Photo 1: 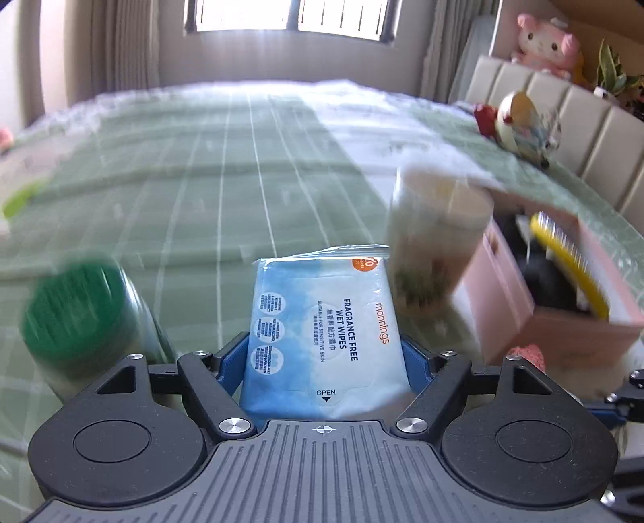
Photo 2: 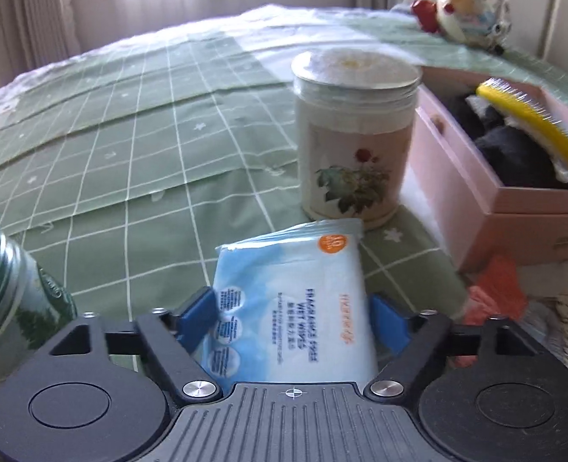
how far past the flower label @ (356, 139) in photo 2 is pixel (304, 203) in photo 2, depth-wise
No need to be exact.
~0.06 metres
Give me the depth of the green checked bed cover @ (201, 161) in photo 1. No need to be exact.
~0.39 metres
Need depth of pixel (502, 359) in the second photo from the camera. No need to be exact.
~0.06 metres
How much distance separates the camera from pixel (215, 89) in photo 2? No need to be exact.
~0.38 metres
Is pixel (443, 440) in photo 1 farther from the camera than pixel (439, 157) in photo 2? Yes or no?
No
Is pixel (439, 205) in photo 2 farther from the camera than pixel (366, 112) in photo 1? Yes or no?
No
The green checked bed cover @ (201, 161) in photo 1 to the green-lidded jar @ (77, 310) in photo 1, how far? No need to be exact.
~0.34 metres
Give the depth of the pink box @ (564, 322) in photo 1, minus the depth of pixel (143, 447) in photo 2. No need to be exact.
0.12 metres
